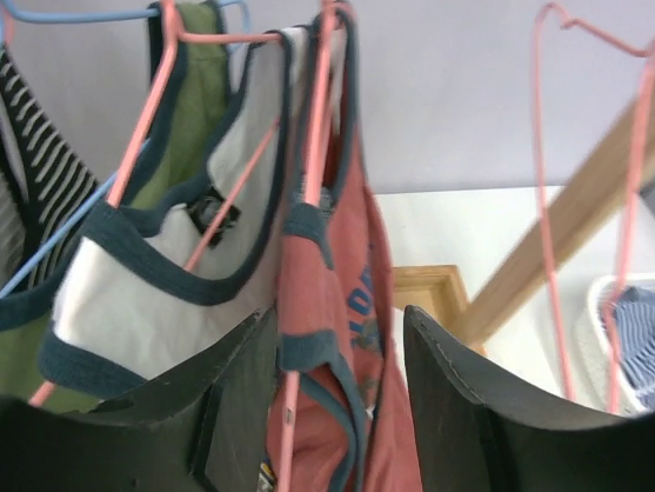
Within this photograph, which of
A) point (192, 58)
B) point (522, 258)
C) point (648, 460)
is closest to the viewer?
point (648, 460)

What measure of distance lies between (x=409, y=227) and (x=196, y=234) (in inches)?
20.69

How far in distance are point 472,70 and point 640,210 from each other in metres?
0.513

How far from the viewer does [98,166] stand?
67.4cm

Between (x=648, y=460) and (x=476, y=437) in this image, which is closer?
(x=648, y=460)

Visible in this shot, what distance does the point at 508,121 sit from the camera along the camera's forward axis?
0.750m

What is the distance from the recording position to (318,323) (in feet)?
0.693

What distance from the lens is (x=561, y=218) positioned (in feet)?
1.344

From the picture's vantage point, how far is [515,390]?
0.268 ft

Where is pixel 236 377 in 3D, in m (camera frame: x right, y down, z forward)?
(-0.019, 0.027, 0.095)

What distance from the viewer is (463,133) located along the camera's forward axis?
2.479ft

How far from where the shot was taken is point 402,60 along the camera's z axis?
622 millimetres

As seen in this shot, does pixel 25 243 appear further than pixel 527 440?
Yes

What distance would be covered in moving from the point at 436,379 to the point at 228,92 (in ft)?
0.992

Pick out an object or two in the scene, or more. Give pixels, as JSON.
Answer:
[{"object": "pink hanger", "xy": [316, 128]}]

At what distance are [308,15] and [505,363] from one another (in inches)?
21.15

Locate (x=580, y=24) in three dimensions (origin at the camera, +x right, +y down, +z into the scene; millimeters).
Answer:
(336, -295, 606)

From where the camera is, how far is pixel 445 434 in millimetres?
88
